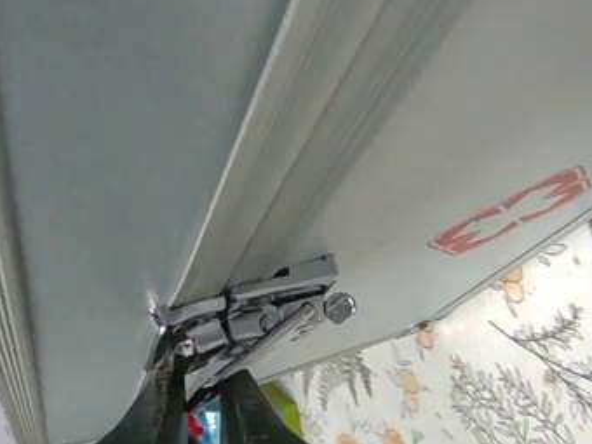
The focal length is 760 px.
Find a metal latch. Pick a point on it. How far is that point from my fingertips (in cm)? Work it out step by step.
Where the fingertips would meet: pixel (205, 379), depth ≈ 14.9 cm
Metal latch: pixel (265, 312), depth ≈ 14.4 cm
Forward = object depth - fingertip depth = 14.4 - 14.9 = -0.5 cm
Right of the fingertips ≈ 1.1 cm
Down from the fingertips ≈ -1.3 cm
Straight-line distance = sqrt(forward^2 + right^2 + down^2) = sqrt((-0.5)^2 + 1.1^2 + (-1.3)^2) = 1.8 cm
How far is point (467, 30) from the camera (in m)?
0.09
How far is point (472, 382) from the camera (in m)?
0.28
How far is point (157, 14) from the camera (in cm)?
6.5
